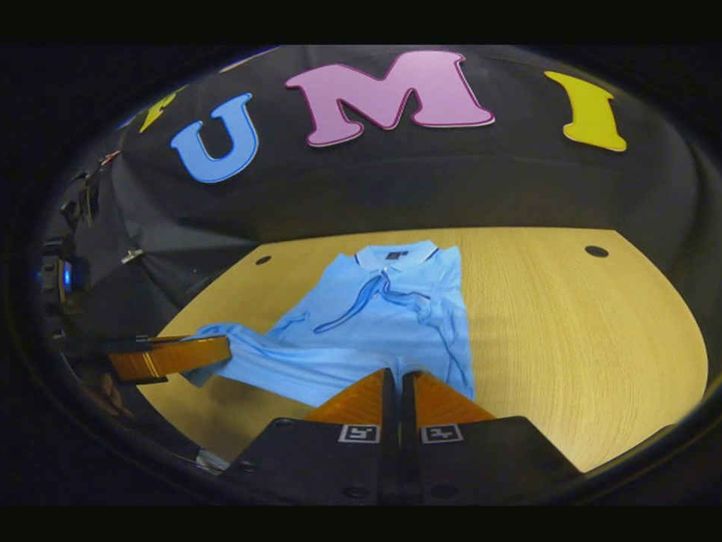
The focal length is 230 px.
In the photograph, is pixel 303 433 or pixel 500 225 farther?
pixel 500 225

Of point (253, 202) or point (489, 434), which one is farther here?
point (253, 202)

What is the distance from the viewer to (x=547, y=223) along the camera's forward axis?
1.413 feet

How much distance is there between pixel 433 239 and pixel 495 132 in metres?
0.346

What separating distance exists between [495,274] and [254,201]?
66.1 cm

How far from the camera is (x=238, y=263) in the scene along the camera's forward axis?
0.776 meters

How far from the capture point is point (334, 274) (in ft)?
1.645

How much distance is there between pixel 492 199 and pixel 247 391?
0.658 meters

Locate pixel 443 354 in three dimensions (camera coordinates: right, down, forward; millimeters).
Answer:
(102, 120, 256)

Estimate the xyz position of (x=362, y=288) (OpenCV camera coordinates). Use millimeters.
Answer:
(3, 37, 429)

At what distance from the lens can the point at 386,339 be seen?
309 millimetres

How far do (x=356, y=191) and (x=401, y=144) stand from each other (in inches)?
7.36

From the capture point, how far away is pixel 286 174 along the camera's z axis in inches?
21.57

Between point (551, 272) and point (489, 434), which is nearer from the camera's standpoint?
point (489, 434)

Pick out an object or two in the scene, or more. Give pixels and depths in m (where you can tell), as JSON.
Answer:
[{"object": "round table", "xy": [590, 339]}, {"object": "shirt", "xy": [380, 316], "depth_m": 0.357}]

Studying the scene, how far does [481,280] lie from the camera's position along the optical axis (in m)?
0.359

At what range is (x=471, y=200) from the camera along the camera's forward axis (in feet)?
1.561

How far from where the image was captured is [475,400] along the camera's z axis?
186 mm
